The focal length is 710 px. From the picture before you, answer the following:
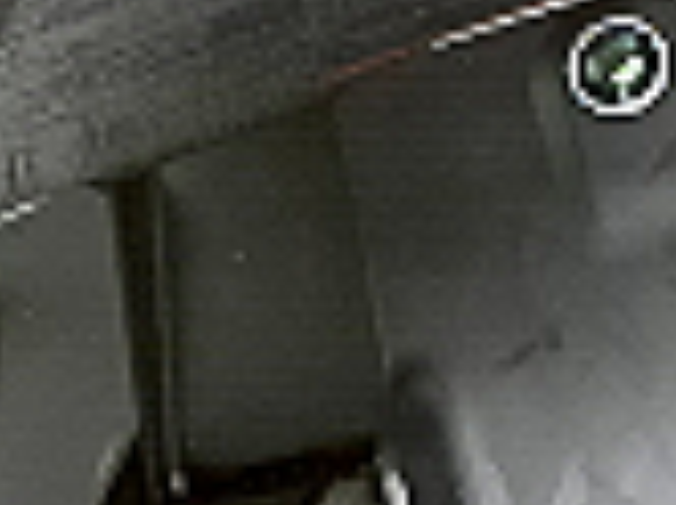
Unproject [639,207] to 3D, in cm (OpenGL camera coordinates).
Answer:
(16.6, 2.5, -37.7)

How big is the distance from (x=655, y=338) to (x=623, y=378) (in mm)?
28

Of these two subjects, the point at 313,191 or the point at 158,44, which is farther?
the point at 158,44

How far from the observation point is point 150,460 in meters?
0.52

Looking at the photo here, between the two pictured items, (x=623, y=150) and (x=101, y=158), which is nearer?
(x=623, y=150)

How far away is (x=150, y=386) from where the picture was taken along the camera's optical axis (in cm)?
53.6

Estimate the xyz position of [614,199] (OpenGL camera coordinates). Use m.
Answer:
(0.155, 0.030, -0.384)

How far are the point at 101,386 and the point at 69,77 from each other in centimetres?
52.7

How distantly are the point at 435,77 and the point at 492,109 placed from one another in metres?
0.04

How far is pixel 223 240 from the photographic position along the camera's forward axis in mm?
550

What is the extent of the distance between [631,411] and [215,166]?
356 millimetres

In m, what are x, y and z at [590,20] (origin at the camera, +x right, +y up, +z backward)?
(0.147, 0.135, -0.400)

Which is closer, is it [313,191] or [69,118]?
[313,191]

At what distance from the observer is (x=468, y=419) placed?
0.41 metres

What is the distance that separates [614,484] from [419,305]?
14.8 centimetres

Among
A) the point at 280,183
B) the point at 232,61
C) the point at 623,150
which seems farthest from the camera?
the point at 232,61

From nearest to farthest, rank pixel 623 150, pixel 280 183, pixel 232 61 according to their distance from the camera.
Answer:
pixel 623 150, pixel 280 183, pixel 232 61

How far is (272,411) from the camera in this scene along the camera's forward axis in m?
0.50

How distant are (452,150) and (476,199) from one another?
1.37 inches

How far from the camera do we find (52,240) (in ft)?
1.90

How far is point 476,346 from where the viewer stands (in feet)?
1.35

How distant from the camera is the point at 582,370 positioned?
38.3 centimetres

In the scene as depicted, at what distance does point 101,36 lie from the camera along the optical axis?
904 mm
